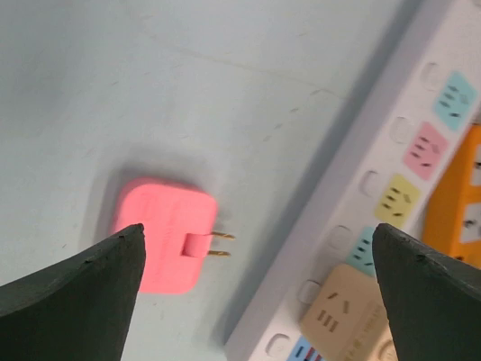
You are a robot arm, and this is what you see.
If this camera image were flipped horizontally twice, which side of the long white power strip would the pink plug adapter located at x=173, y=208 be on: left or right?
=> left
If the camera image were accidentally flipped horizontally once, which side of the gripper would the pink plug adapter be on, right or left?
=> right
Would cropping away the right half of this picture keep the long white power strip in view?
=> no
